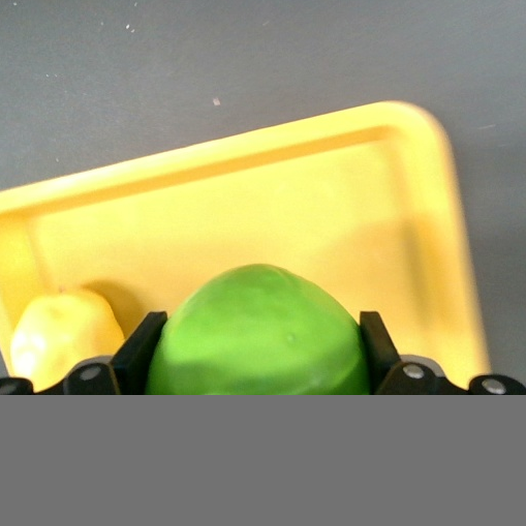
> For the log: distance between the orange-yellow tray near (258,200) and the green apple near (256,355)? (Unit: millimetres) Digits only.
173
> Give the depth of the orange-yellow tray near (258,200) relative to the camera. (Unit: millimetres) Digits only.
280
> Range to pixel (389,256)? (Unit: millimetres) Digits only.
274
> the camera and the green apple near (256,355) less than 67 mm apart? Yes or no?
no
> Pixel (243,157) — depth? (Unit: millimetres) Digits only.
270
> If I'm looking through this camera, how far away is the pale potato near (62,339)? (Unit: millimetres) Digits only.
247
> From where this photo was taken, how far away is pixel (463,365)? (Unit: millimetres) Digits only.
261
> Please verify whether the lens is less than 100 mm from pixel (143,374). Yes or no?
no
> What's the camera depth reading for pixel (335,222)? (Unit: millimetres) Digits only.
276
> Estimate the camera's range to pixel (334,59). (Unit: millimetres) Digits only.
258
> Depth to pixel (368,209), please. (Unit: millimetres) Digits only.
271
